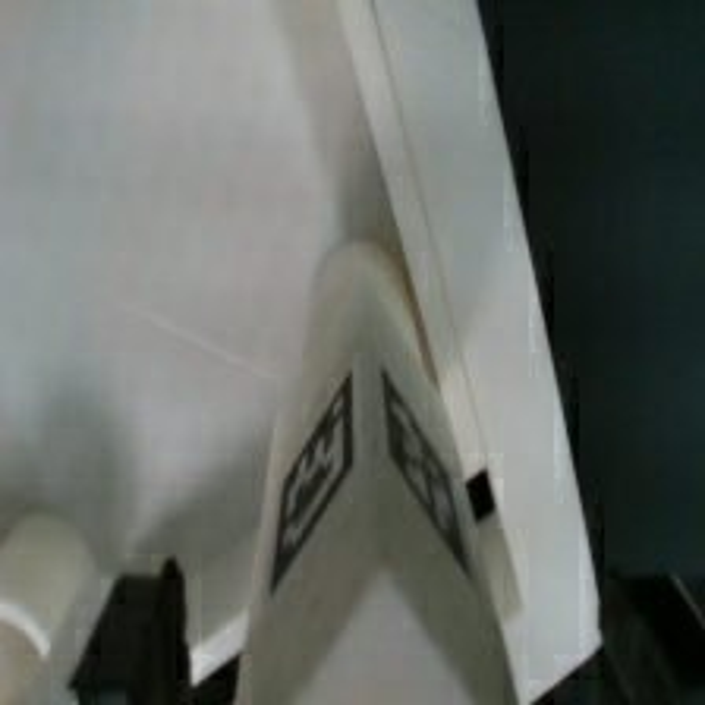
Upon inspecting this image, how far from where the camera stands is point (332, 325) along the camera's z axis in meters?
0.126

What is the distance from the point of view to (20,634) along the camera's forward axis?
0.554 feet

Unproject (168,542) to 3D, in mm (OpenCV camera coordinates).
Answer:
(-65, 38, 170)

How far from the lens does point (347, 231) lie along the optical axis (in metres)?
0.151

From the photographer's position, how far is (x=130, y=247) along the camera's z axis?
151mm

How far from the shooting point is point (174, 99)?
143 millimetres

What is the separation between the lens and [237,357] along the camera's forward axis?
0.519 ft

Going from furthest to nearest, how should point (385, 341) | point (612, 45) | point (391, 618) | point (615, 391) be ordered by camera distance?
point (615, 391) > point (612, 45) > point (385, 341) > point (391, 618)

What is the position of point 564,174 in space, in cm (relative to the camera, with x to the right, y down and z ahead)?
(6.2, -2.9, 15.0)

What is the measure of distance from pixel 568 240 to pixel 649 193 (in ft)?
0.082

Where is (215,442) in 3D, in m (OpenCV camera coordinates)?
(-0.047, 0.018, 0.164)

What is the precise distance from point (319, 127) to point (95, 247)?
0.233 ft

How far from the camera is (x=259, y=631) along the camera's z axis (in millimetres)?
81

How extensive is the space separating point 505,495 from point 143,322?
11.3 centimetres

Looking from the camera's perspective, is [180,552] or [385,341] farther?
[180,552]

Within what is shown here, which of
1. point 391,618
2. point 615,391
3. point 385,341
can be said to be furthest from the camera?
point 615,391

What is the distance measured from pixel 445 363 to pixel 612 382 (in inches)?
2.76

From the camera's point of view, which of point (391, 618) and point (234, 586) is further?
point (234, 586)

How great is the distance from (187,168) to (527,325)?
9.9 centimetres

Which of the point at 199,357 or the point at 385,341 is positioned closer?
the point at 385,341

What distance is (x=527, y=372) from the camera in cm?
13.0

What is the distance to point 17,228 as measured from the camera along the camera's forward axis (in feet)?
0.490

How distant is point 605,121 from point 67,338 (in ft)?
0.553
